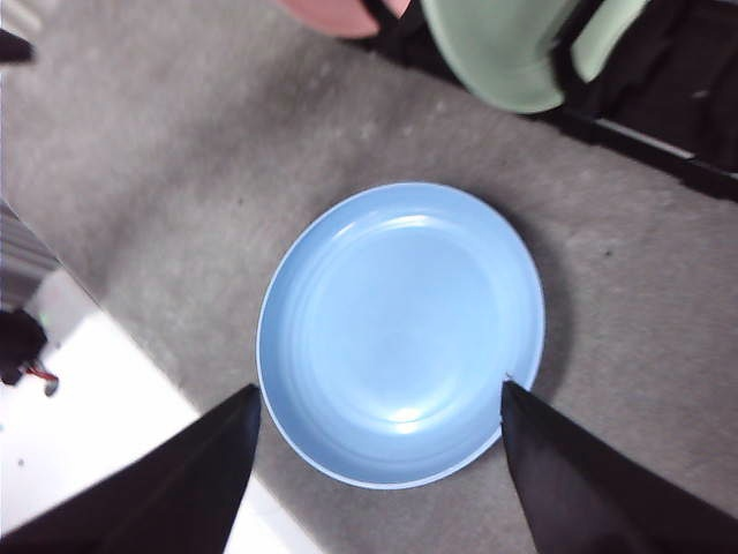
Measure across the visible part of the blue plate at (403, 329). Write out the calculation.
Actual size ≈ 19.8 cm
Opposite edges: (317, 469), (481, 201)
Apparent size = sqrt((481 - 317)^2 + (469 - 201)^2) = 314 px
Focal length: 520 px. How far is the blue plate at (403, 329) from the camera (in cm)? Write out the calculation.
Distance = focal length * actual size / apparent size = 520 * 19.8 / 314 = 32.8 cm
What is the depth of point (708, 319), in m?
0.286
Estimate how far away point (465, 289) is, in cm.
34.1
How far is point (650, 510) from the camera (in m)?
0.071
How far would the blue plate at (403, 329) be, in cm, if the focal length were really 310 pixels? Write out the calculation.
Distance = focal length * actual size / apparent size = 310 * 19.8 / 314 = 19.5 cm
